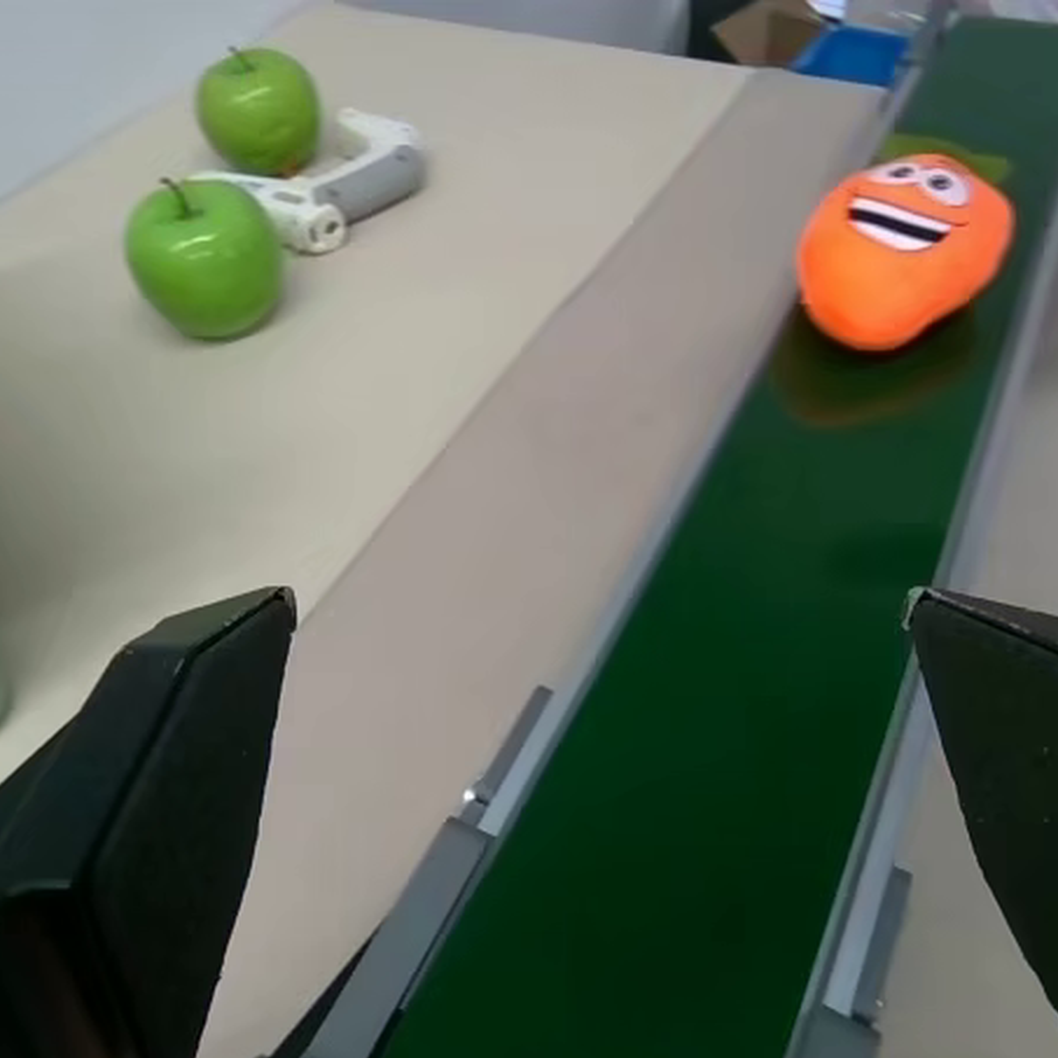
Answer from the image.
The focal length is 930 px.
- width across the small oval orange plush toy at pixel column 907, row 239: 7.8 cm
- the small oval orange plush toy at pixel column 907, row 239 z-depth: 32.8 cm
